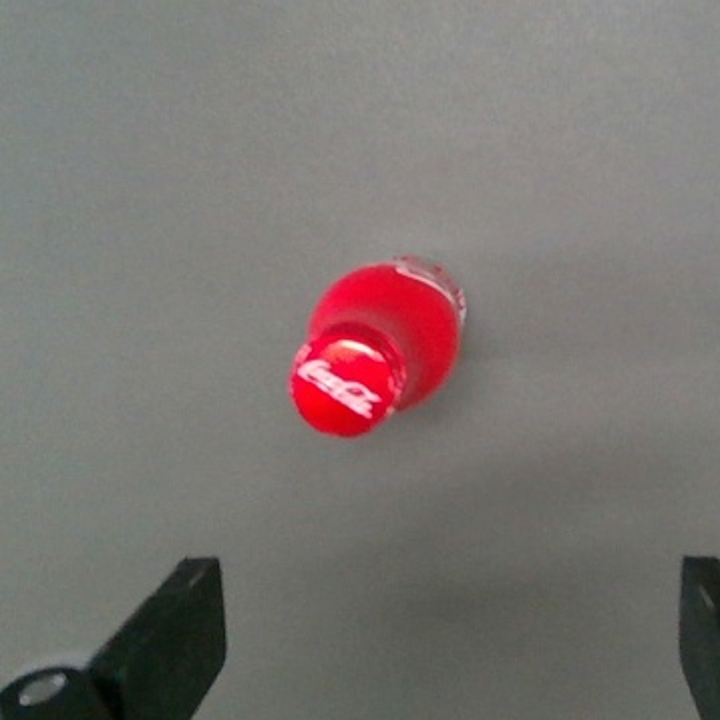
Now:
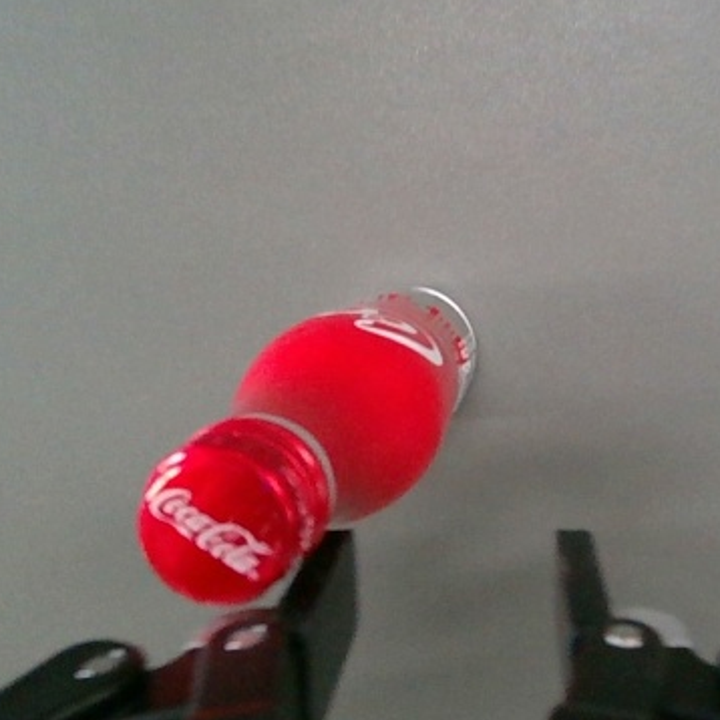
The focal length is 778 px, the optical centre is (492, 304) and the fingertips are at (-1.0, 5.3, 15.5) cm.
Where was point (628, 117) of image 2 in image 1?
[587, 116]
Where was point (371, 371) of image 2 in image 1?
[412, 297]
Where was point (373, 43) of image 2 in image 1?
[381, 54]
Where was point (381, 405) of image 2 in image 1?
[421, 321]
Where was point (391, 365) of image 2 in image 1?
[423, 293]
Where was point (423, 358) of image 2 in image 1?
[444, 297]
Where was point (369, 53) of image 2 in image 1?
[378, 62]
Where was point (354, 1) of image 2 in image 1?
[365, 21]
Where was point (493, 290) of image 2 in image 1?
[480, 254]
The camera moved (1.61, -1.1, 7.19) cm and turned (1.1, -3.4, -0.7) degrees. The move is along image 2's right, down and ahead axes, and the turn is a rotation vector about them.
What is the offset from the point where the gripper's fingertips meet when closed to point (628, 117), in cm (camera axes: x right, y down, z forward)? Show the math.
In image 1: (587, 116)
Lens distortion: small, but the parallax is too slight for a reliable depth
Depth by eye ~ 28.8 cm
Right of the camera = (x - centre x) * depth / focal length = (628 - 492) * 28.8 / 778 = 5.0 cm
Down from the camera = (y - centre y) * depth / focal length = (117 - 304) * 28.8 / 778 = -6.9 cm
From the fingertips = (right, down, depth) - fingertips = (5.0, -6.9, 28.8) - (-1.0, 5.3, 15.5) = (6.0, -12.2, 13.3) cm
Between the fingers? no
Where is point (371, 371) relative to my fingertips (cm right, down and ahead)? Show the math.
In image 1: (412, 297)
Lens distortion: small
Corrected for the turn = (412, 297) rotated by (-1.1, 3.4, 0.7) degrees = (458, 311)
Shift in x = 458 - 371 = 87 px
Pixels from centre = 458 - 492 = -34 px
Depth = (focal length * move right - pixels from centre * move ahead) / shift = (778 * 1.61 - (-34) * 7.19) / 87 = (1252.58 - (-244.46)) / 87 = 1497.04 / 87 = 17.2 cm
Right of the camera = (x - centre x) * depth / focal length = (371 - 492) * 17.2 / 778 = -2.7 cm
Down from the camera = (y - centre y) * depth / focal length = (371 - 304) * 17.2 / 778 = 1.5 cm
From the fingertips = (right, down, depth) - fingertips = (-2.7, 1.5, 17.2) - (-1.0, 5.3, 15.5) = (-1.7, -3.8, 1.7) cm
Between the fingers? no
